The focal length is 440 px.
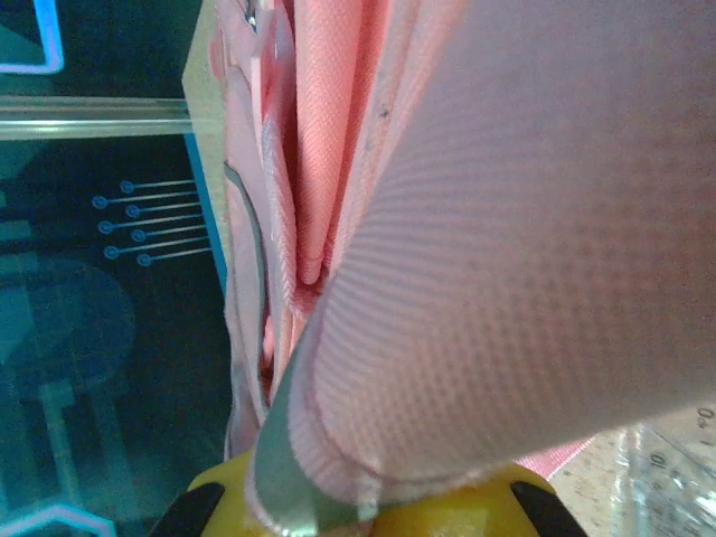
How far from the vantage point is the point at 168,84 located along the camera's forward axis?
0.613 metres

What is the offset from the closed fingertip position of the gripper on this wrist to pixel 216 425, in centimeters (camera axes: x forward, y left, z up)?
(54.7, 21.2, -19.0)

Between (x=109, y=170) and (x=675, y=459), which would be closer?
(x=675, y=459)

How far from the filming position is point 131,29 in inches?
19.43

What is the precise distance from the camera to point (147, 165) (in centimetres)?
65.2

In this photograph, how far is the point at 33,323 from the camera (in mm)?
551

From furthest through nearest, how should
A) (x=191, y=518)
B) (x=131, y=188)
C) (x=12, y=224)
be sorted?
(x=131, y=188) → (x=12, y=224) → (x=191, y=518)

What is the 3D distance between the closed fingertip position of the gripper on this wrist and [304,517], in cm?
3.6

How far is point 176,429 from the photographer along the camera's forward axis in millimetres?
612

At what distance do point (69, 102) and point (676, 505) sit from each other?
730 mm

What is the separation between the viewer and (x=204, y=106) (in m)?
0.540

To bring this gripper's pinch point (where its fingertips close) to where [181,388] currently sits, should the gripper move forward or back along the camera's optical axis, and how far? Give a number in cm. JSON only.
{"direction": "forward", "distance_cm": 53.2}

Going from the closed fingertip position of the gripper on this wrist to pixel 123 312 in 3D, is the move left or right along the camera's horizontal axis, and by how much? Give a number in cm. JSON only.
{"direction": "left", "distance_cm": 32.9}

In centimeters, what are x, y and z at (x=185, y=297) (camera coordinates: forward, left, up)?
(64.9, 25.9, -3.6)

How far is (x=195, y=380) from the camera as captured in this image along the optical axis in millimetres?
636

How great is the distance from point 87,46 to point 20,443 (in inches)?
18.90

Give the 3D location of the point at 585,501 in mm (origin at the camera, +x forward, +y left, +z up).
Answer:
(189, -99, -100)

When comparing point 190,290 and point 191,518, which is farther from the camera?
point 190,290

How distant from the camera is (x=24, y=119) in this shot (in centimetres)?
55.7

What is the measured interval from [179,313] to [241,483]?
629mm

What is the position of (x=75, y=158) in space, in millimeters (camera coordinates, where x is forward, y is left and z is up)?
(604, 396, 160)

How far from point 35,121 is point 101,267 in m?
0.204

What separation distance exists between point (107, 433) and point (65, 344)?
130mm

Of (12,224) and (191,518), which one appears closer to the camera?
(191,518)

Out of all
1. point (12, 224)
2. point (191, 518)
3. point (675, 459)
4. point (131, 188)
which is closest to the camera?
point (191, 518)

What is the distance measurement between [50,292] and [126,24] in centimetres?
34.6

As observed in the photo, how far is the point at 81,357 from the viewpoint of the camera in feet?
1.874
